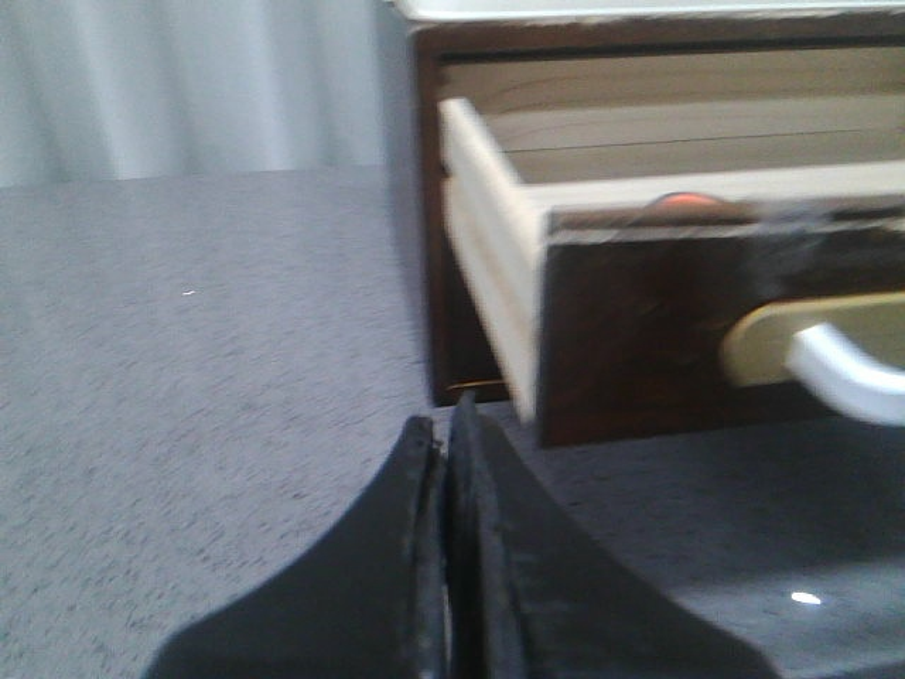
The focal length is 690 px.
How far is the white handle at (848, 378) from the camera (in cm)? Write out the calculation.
Real size ≈ 1.7 cm
Edge pixels: (831, 407), (865, 354)
Apparent size = sqrt((865 - 831)^2 + (407 - 354)^2) = 63 px
Distance from the camera = focal length * real size / apparent size = 690 * 1.7 / 63 = 18.6 cm
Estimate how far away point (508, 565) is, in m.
0.069
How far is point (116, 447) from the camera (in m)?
0.375
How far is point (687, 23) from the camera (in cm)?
31.3
